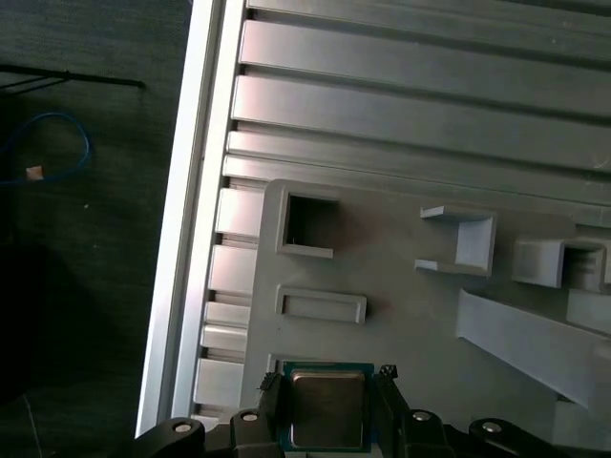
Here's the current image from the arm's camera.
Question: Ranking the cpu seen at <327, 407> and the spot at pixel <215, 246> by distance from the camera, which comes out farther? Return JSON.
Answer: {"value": "spot at pixel <215, 246>"}

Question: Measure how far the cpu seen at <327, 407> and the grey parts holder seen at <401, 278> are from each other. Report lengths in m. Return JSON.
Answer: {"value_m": 0.128}

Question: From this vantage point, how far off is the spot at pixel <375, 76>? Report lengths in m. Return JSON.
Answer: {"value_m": 0.265}

